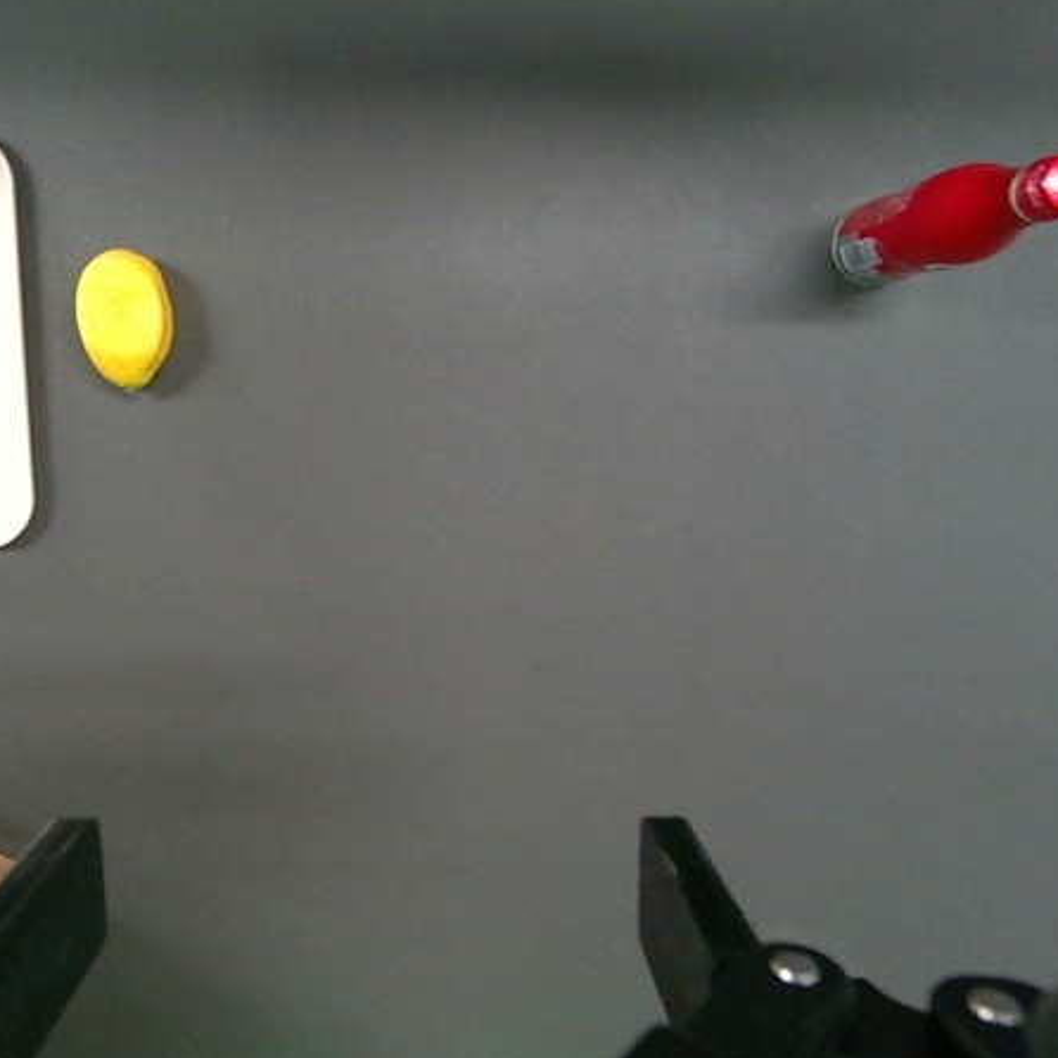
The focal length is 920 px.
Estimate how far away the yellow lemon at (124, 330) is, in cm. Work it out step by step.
True span ≈ 8.4 cm
Opposite edges: (124, 250), (124, 387)
Span in the image = 387 − 250 = 137 px
Distance from the camera = focal length × true span / span in the image = 920 × 8.4 / 137 = 56.4 cm
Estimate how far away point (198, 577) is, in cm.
62.0
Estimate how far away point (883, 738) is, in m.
0.646
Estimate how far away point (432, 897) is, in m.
0.656
